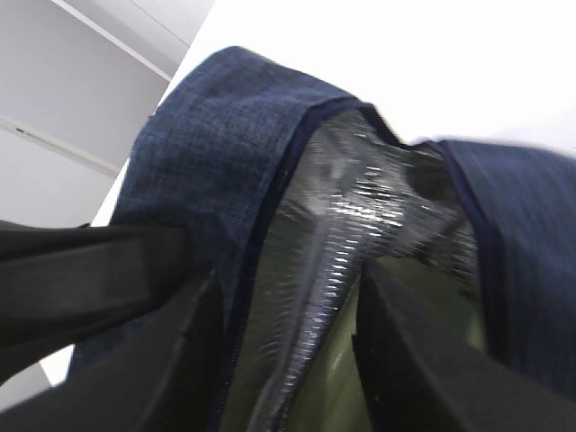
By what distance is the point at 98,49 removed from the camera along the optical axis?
1.261 metres

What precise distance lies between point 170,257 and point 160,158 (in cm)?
2.8

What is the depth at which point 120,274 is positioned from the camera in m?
0.103

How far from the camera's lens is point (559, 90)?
316 mm

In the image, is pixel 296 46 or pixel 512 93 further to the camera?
pixel 296 46

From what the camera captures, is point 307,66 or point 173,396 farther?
point 307,66

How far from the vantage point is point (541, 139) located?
31.2cm

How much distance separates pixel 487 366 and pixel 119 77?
1414 mm

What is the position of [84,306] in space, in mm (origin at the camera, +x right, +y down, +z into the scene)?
(-46, 24, 100)

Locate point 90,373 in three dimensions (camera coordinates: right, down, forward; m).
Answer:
(-0.032, 0.028, 0.071)

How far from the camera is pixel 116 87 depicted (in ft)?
4.323

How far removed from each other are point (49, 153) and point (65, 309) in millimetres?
1278

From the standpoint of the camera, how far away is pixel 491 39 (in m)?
0.366

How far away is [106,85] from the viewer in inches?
51.06

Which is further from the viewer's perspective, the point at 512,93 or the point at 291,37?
the point at 291,37

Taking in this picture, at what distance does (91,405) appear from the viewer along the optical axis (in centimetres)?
6.1

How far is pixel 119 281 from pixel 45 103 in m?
1.276

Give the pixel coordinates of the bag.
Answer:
[336,384]
